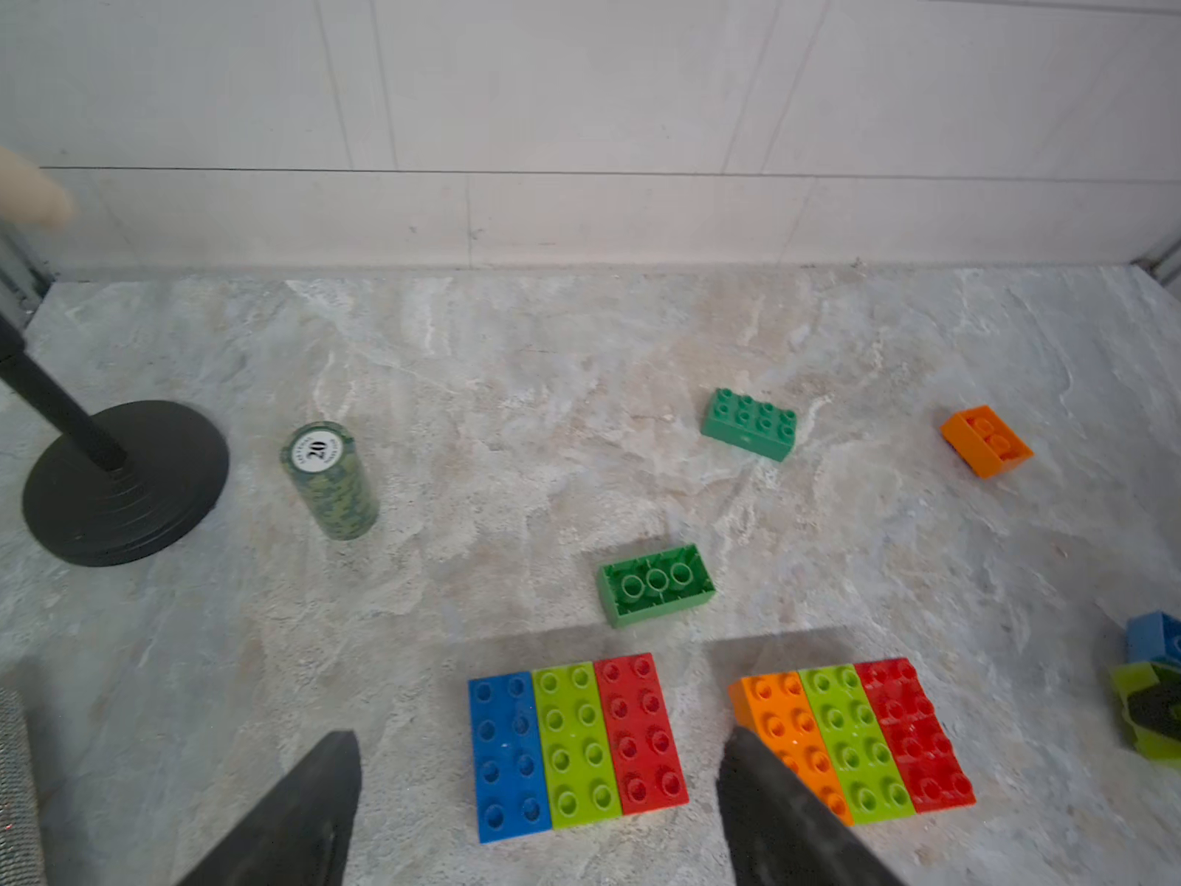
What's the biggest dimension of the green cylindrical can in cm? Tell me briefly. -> It's about 7.2 cm long.
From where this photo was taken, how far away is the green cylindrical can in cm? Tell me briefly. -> 26.5 cm or so.
